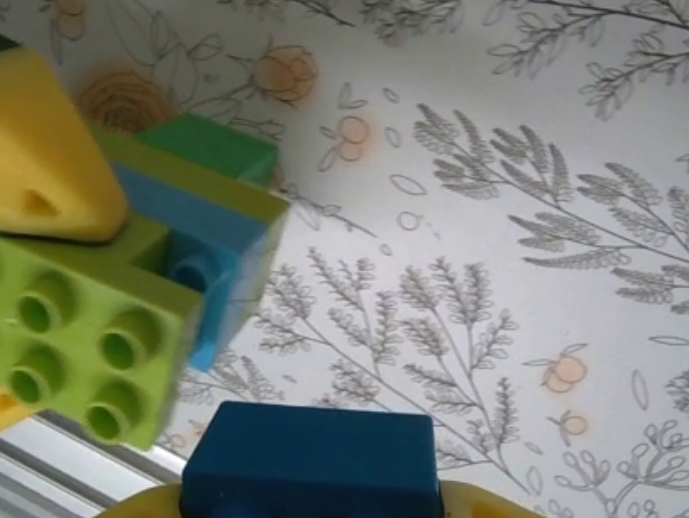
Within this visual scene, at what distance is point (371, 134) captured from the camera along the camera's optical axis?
198 mm

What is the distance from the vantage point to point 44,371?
11.4 centimetres

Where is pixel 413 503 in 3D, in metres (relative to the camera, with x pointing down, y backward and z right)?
(0.030, -0.081, 0.008)

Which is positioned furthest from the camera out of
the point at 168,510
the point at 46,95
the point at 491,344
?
the point at 491,344

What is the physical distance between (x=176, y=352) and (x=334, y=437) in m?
0.038

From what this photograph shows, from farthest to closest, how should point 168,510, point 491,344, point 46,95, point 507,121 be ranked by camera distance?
point 491,344 > point 507,121 > point 46,95 > point 168,510

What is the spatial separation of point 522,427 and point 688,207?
0.281 ft

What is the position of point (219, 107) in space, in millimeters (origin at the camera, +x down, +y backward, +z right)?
(-47, -204, -39)

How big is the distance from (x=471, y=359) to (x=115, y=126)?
0.456ft

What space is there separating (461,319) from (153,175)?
0.357 ft

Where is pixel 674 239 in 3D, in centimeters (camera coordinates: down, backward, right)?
(-0.5, -19.2, 9.3)

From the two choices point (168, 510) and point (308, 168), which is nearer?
point (168, 510)

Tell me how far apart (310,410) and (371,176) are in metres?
0.118

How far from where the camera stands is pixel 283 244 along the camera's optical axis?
0.216 m

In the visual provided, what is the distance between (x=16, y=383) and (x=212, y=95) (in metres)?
0.115

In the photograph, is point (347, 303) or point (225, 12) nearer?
point (225, 12)

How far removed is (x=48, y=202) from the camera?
0.113 meters

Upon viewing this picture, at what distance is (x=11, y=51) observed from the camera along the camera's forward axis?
119 mm

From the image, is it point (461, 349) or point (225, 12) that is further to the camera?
point (461, 349)

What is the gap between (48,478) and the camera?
10.90 inches

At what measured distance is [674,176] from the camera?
186 millimetres

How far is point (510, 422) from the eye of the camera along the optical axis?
0.729 ft

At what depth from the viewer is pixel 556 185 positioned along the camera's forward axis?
0.193 meters
